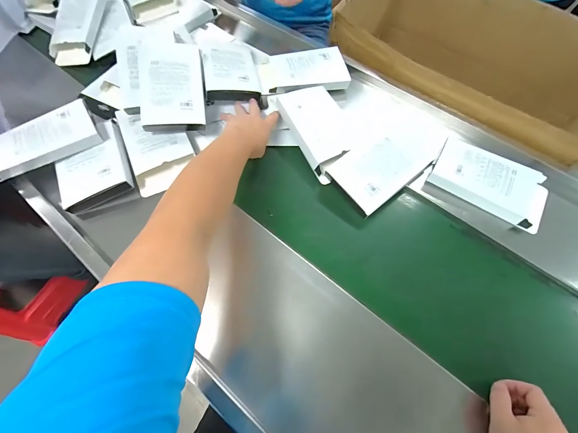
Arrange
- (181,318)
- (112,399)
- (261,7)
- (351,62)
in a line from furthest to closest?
1. (261,7)
2. (351,62)
3. (181,318)
4. (112,399)

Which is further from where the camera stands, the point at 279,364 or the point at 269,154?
the point at 269,154

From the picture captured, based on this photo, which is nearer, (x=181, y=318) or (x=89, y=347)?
(x=89, y=347)

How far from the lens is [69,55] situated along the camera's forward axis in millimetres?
723

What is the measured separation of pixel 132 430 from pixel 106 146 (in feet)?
1.789

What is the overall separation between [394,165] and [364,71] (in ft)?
1.095

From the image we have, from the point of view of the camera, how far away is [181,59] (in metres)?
0.591

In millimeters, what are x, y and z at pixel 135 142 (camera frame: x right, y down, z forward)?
(-310, -150, 568)

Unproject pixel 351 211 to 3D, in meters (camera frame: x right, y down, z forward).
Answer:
(0.125, -0.011, 0.562)

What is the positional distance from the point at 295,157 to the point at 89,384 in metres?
0.495

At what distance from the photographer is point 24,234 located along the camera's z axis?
0.692m

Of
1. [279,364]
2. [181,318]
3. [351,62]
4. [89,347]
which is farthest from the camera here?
[351,62]

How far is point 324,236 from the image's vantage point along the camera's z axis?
544 millimetres

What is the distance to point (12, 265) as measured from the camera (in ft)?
2.197

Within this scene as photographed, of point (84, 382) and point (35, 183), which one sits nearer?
point (84, 382)

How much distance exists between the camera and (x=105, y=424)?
16.1cm

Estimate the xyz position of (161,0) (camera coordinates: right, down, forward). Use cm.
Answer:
(-35.7, -60.7, 78.9)

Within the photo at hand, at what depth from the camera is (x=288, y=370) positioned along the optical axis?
50.4 cm

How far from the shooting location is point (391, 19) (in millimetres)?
1025

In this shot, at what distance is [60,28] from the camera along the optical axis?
2.376ft

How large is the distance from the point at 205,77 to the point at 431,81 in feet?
1.687

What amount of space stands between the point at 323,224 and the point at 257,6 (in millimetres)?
1023

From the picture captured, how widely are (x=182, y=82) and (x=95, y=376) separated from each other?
556 mm
